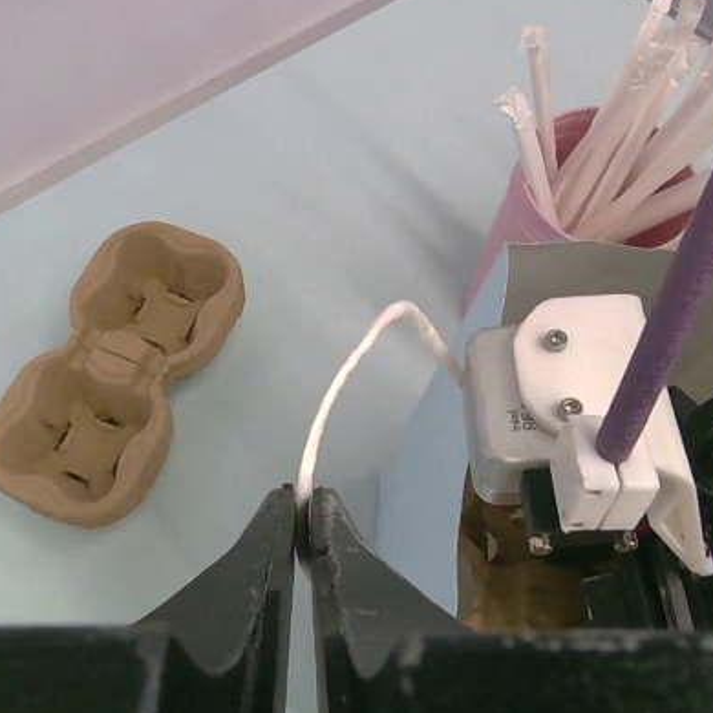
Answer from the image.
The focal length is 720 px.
If the arm carries something sideways from the brown pulp cup carrier to the pink cup, which direction does it move across the picture, left or right? right
Should a centred tool travel towards or away from the right side of the frame to grab the brown pulp cup carrier? away from
Suppose the photo is turned upside down. Does the pink cup end up nearer the bottom than the brown pulp cup carrier? yes
If someone looks at this photo as it is, which side, right or left, should they search for the pink cup? right
